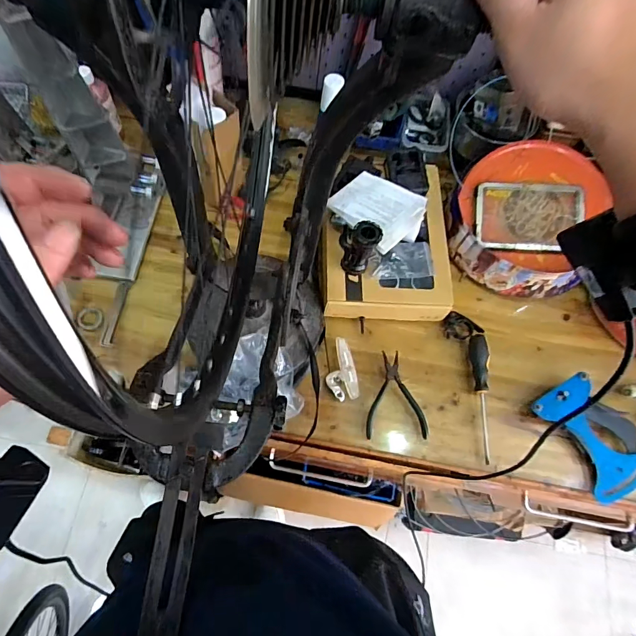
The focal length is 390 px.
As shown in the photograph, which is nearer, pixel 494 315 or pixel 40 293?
pixel 40 293

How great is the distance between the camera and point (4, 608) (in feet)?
3.383

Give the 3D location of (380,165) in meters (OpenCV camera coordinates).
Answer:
(0.113, -0.287, 0.830)

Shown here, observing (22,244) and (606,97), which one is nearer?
(22,244)

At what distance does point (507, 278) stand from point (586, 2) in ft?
1.925

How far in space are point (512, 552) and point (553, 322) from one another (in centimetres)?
102.7

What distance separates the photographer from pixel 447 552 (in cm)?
131.4

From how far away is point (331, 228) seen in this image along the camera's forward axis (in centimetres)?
77.2

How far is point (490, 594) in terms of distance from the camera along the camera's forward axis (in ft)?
4.355

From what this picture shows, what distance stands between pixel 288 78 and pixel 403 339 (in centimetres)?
46.9

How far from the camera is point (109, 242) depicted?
224 mm

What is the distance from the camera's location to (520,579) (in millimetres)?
1362

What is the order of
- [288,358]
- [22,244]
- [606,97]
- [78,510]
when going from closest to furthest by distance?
[22,244], [606,97], [288,358], [78,510]

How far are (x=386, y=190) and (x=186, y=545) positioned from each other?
0.657 meters

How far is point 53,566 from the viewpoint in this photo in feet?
3.791

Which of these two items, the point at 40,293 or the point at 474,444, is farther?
the point at 474,444

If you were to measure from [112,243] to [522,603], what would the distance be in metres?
1.739

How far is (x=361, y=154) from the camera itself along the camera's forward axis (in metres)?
0.839

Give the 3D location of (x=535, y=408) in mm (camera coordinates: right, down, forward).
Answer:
(366, 161, 708)

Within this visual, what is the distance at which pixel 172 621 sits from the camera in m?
0.236

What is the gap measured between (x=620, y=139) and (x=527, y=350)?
1.999 feet

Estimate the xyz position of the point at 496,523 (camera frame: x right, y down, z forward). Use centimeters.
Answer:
(45.6, 53.7, 101.7)

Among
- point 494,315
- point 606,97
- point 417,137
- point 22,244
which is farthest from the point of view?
point 417,137
